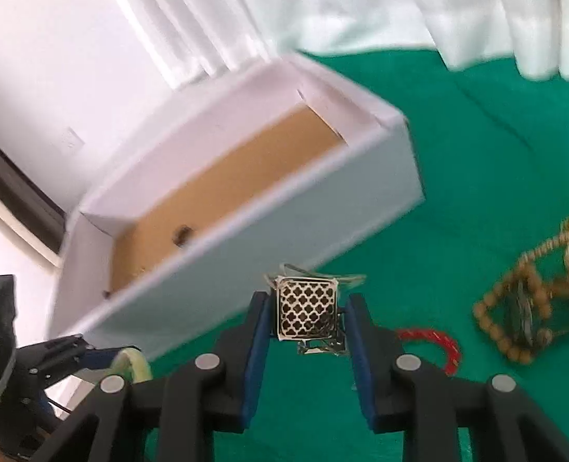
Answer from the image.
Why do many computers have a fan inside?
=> A fan moves air through the computer to keep its parts from overheating.
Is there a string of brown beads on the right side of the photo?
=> Yes, a string of brown beads lies on the right side.
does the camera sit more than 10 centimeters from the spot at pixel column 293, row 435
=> yes
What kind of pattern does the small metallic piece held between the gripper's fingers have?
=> A diamond-shaped lattice
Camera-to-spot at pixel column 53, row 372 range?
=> about 17.8 centimeters
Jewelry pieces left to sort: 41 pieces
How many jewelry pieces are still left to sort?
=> 41 pieces
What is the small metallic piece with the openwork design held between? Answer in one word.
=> Fingers
